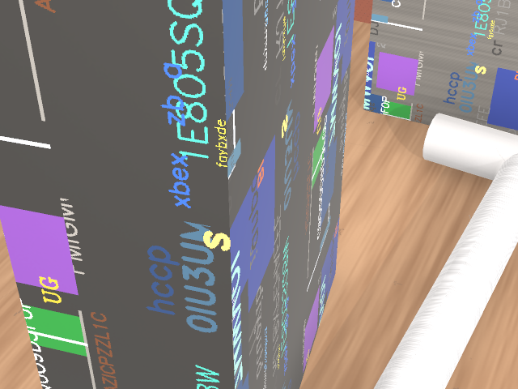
- the surface at [83, 363]-the surface at [79, 21] closer to camera: The surface at [79, 21]
- depth at the surface at [24, 83]: 0.19 meters
- the surface at [414, 329] to the surface at [127, 151] straight line: 0.20 meters
- measured depth of the surface at [414, 329]: 0.36 meters
- the surface at [127, 151] distance from viewpoint: 0.20 meters
- the surface at [81, 95] to the surface at [184, 288] dist: 0.06 meters
- viewer distance to the surface at [184, 288]: 0.22 meters
